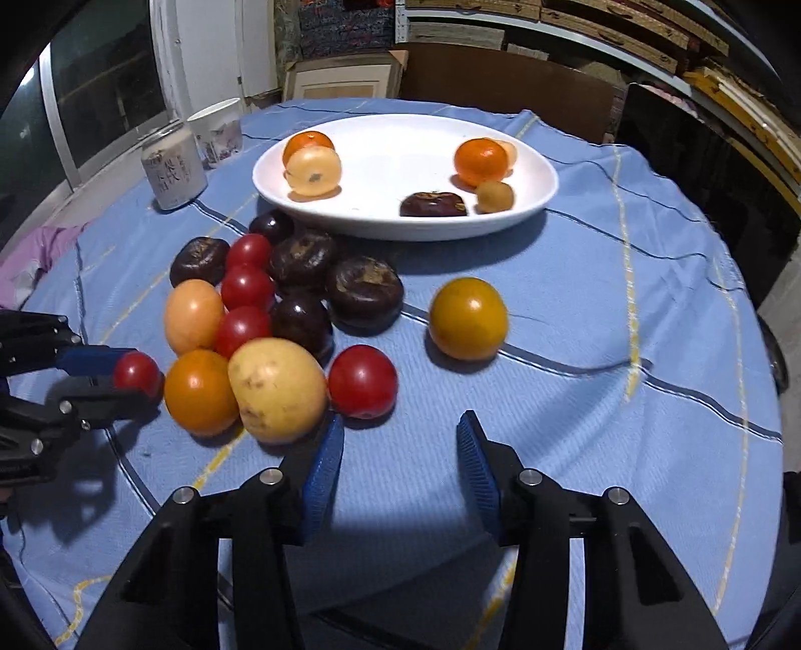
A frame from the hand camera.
- Determine the vector, in cm, from the camera's origin to the paper cup, with components along x right, y down, z forward.
= -22.7, -25.9, 25.5
